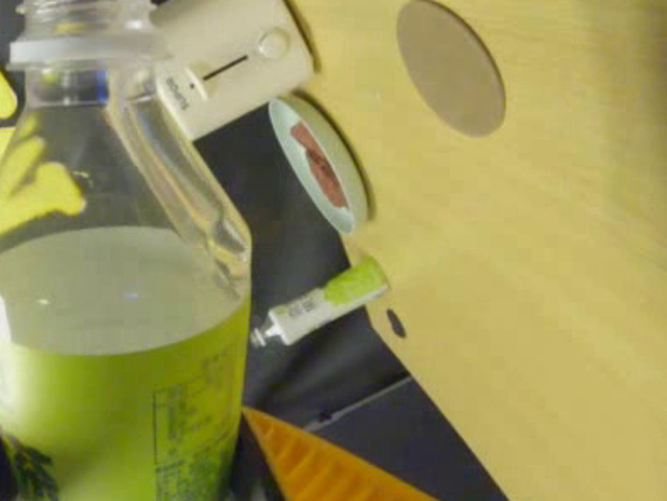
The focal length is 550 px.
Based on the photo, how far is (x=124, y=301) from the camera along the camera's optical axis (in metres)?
0.09

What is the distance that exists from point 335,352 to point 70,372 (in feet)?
3.60

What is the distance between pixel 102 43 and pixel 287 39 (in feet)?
1.47

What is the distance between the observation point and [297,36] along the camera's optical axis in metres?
0.50

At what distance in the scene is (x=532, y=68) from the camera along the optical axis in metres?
0.29

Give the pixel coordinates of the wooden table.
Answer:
[655,284]

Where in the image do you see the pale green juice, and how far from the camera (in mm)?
(107, 292), 86 mm

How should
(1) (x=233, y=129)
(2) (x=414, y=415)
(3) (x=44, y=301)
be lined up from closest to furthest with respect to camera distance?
(3) (x=44, y=301) < (1) (x=233, y=129) < (2) (x=414, y=415)

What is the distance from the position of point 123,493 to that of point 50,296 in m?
0.06

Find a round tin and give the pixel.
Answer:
(319,165)

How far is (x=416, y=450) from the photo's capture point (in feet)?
3.46

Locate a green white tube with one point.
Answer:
(325, 304)

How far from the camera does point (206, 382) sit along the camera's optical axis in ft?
0.34

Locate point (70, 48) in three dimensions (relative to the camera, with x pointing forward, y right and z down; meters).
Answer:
(0.082, -0.045, -0.041)

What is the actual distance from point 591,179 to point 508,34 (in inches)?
4.08

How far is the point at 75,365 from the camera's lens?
0.09 m

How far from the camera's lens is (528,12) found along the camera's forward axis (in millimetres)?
252

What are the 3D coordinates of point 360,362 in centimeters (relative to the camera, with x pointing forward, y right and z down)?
(120.8, 7.4, 28.3)

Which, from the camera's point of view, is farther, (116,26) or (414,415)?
(414,415)

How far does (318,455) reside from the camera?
123mm
